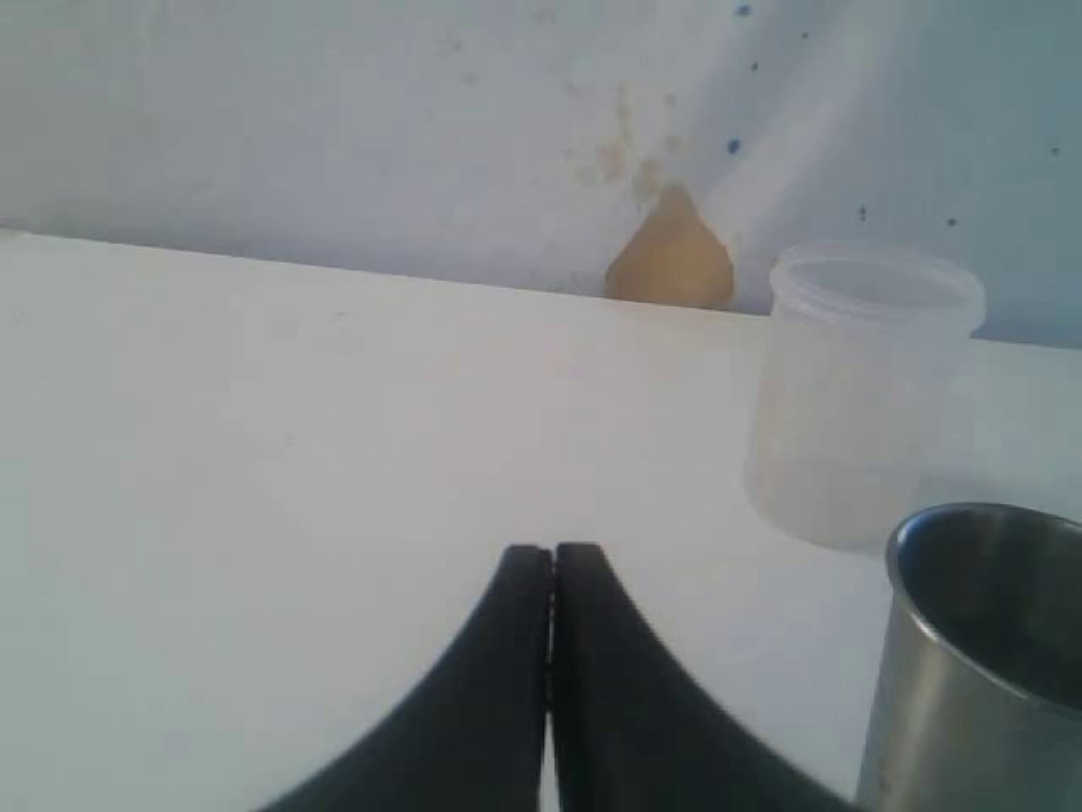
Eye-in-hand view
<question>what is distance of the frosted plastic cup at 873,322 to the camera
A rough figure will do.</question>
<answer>Approximately 38cm.</answer>
